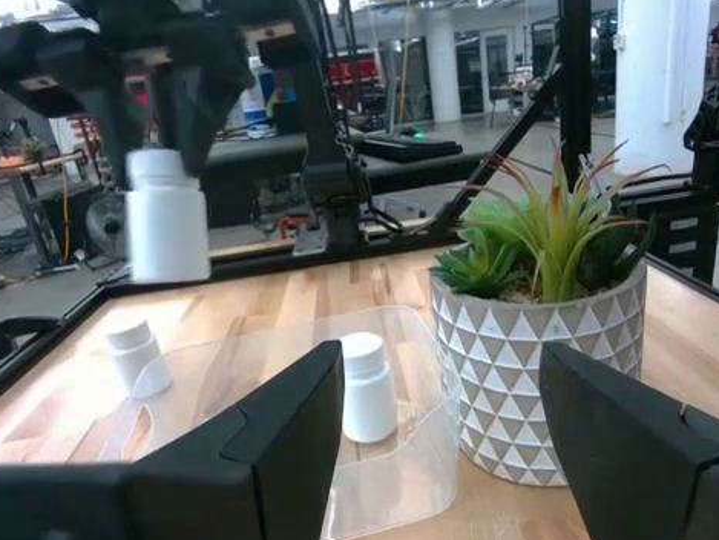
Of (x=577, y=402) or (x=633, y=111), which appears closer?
(x=577, y=402)

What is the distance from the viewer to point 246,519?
0.06 meters

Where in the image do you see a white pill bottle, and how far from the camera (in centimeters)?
[167,226], 27.7 centimeters

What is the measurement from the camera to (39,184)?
12.962 ft

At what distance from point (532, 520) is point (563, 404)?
9.69 inches

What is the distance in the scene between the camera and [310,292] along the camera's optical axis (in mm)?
685

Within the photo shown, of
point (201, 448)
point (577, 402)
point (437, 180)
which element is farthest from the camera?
point (437, 180)

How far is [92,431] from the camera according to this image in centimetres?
45.9

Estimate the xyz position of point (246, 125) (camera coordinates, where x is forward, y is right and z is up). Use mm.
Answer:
(1525, -337, 435)

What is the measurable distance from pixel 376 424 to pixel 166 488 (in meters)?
0.34

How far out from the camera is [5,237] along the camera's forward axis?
3.93m

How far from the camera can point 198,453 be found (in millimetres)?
62

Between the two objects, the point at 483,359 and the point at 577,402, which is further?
the point at 483,359

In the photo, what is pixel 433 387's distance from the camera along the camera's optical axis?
1.362 feet

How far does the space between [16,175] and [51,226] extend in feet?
1.69

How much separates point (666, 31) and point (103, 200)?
4.15 metres

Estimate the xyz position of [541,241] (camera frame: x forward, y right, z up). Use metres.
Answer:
(0.271, 0.103, 0.016)

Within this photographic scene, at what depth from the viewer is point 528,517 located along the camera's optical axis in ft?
0.96
